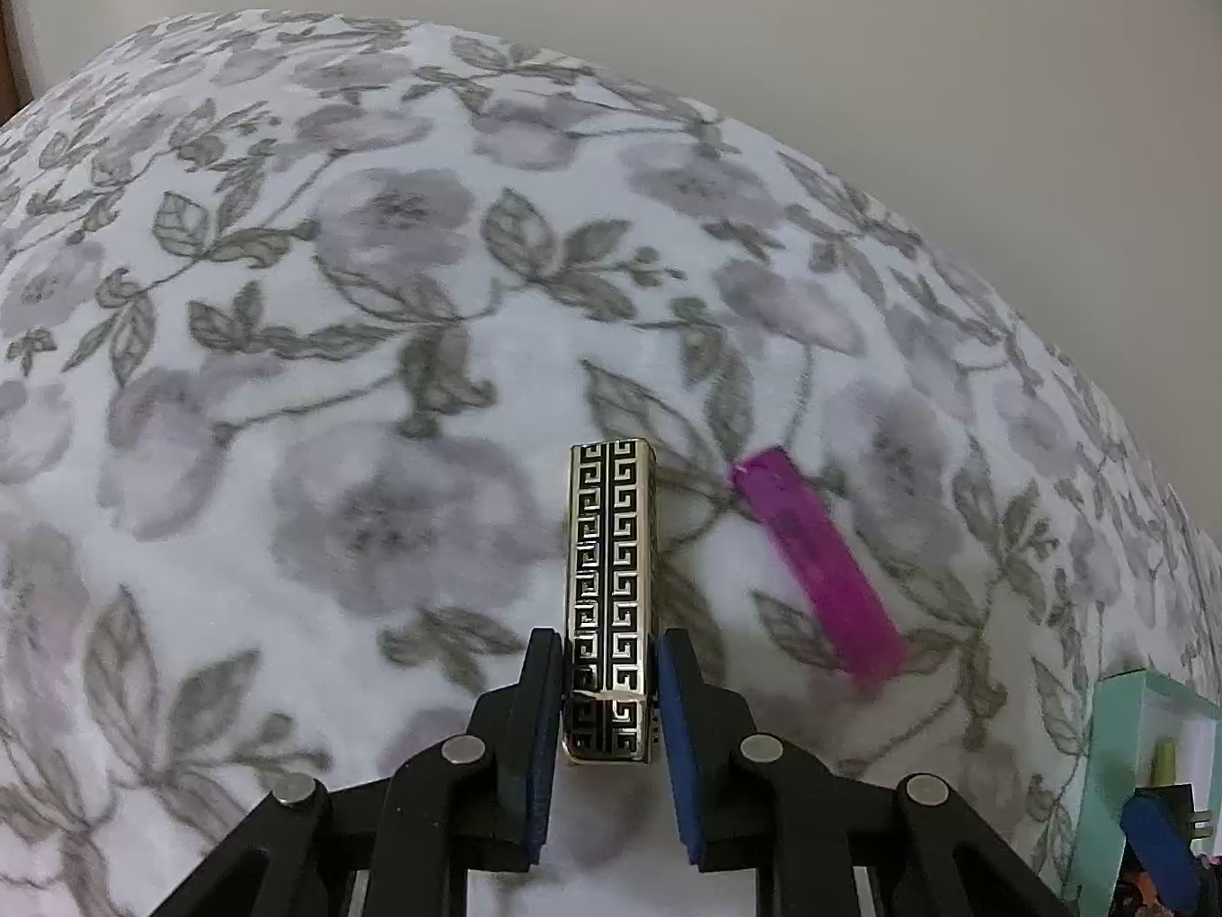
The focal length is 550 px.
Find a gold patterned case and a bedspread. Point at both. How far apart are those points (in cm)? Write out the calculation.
Gold patterned case: pixel (613, 476), depth ≈ 14.0 cm
Bedspread: pixel (253, 342), depth ≈ 14.6 cm
Difference in the image plane ≈ 12.2 cm
Depth difference = 14.6 − 14.0 = 0.6 cm
Total distance = √(difference in the image plane² + depth difference²) = √(12.2² + 0.6²) = 12.2 cm
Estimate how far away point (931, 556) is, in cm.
17.4
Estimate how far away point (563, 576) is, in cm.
14.3
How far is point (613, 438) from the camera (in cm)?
16.1
